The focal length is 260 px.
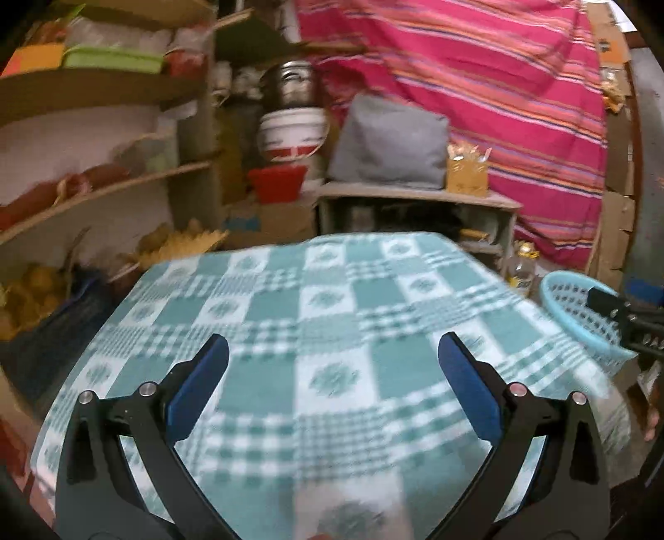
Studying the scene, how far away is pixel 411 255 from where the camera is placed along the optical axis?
51.0 centimetres

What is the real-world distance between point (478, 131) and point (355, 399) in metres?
1.242

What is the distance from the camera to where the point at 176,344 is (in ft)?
0.945

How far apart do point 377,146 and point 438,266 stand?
0.624 meters

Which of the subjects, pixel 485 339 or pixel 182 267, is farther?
pixel 182 267

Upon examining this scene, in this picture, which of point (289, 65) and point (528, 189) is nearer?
point (289, 65)

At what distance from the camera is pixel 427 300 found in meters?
0.363

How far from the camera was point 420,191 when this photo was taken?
85.0cm

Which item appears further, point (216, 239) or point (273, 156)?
point (273, 156)

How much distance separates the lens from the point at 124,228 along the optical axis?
2.162 ft

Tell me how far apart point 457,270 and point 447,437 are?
1.074ft

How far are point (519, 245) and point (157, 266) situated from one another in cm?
147.5

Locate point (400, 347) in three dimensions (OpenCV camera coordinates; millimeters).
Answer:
(80, 96, 280)

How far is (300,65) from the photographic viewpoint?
33.14 inches

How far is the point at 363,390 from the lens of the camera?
22.9 cm

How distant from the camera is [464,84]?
878 millimetres

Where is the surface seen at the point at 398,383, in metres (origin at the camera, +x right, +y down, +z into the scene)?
(0.067, 0.120, 0.232)

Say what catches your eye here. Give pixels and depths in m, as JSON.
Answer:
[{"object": "green-and-white checked tablecloth", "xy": [290, 299], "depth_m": 0.386}]
